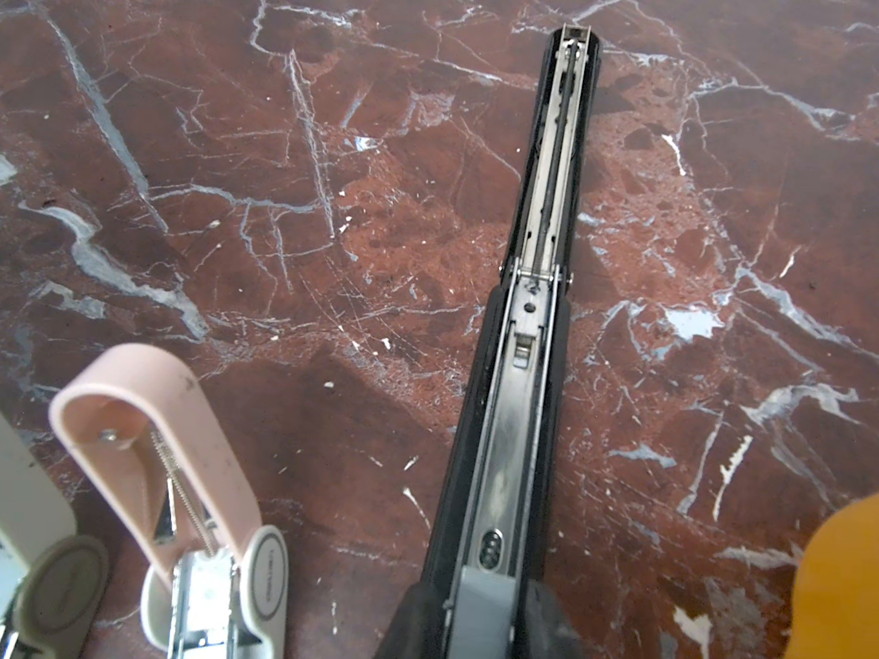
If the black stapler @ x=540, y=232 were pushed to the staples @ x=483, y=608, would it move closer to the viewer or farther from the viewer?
Closer
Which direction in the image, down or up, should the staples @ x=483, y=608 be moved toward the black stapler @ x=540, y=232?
Up
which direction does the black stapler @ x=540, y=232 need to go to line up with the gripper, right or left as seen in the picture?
Left
